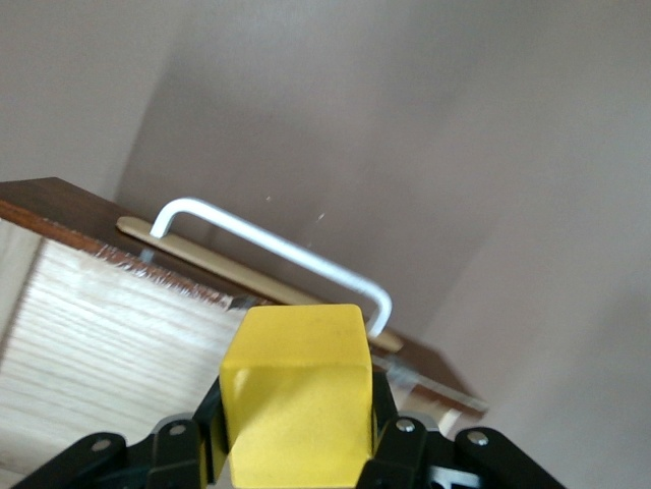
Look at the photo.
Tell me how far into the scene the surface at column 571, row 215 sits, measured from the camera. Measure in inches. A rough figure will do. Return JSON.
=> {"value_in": 16}
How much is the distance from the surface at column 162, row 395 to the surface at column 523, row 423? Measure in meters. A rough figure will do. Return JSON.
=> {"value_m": 0.45}
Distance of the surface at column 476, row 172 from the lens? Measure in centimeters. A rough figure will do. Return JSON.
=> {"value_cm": 39}
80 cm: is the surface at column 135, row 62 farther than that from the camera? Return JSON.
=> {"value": false}
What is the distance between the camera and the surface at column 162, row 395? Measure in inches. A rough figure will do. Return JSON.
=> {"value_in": 12}
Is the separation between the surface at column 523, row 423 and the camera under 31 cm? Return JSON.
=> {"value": false}
